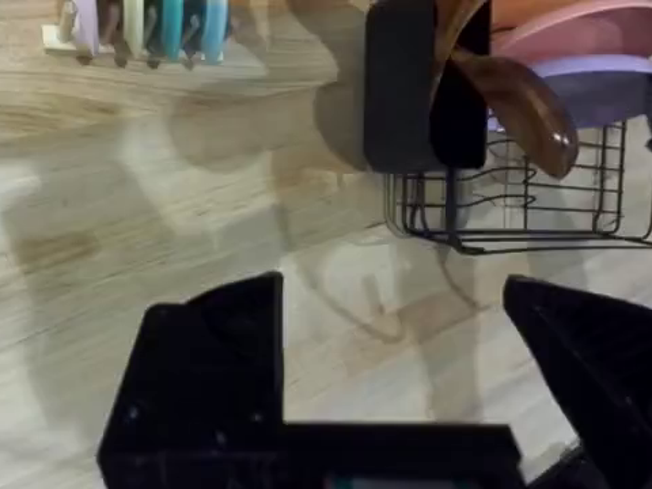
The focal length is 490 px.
Looking at this photo, is the rack near (533, 204) or the pink plate near (587, 29) farther from where the picture was taken?
the rack
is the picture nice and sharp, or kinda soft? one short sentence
the picture is kinda soft and a bit blurry.
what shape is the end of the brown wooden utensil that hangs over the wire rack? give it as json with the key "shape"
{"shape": "oval"}
How far is pixel (16, 212) from me, looking through this camera?
33 cm
how about the brown wooden utensil near (519, 114), is it farther than 60 cm from the camera
True or false?
false
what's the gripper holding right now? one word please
nothing
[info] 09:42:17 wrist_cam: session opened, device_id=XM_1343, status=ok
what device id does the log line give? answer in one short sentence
the device id is XM_1343.
